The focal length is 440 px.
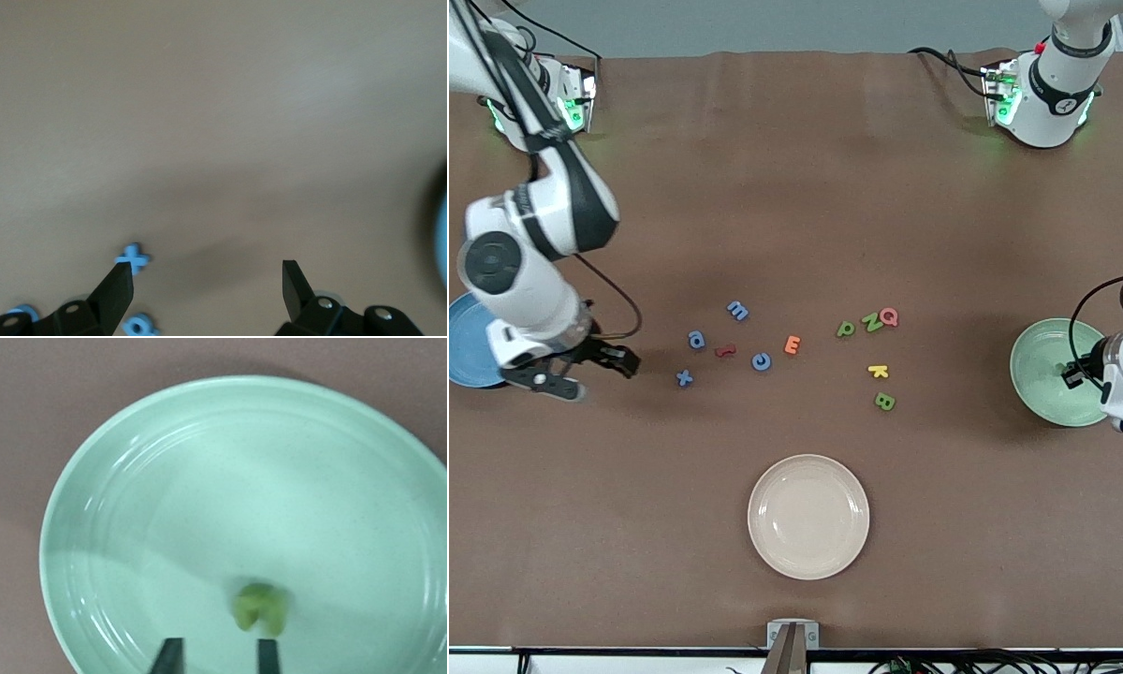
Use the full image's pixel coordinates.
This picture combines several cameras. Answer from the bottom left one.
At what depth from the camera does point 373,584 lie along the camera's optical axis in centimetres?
19.8

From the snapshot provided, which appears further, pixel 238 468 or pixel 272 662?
pixel 238 468

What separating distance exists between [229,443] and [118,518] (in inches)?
2.57

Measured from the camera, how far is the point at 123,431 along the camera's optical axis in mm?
181

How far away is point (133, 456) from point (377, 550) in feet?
0.381

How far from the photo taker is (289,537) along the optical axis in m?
0.199

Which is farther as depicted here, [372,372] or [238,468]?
[238,468]

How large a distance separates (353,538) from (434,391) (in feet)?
0.227

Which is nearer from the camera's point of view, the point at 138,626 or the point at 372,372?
the point at 372,372

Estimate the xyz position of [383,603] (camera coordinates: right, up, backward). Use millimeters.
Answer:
(75, -46, -199)

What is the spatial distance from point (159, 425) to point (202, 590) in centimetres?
8.5

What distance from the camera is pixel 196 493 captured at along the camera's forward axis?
20.2 centimetres

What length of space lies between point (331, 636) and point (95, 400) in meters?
0.159

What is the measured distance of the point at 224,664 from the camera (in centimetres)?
23.1

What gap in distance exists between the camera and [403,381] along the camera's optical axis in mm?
171

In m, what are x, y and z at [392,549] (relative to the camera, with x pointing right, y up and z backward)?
(0.075, -0.019, -0.190)

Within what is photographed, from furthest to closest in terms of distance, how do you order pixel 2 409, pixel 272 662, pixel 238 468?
pixel 2 409
pixel 238 468
pixel 272 662

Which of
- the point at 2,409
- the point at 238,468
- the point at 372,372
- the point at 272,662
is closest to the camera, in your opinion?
the point at 272,662

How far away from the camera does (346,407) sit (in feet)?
0.509

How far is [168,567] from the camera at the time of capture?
21.9cm

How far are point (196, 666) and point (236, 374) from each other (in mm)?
152

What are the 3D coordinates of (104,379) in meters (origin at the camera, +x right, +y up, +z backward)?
(-0.053, 0.056, -0.198)

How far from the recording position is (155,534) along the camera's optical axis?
0.214 meters
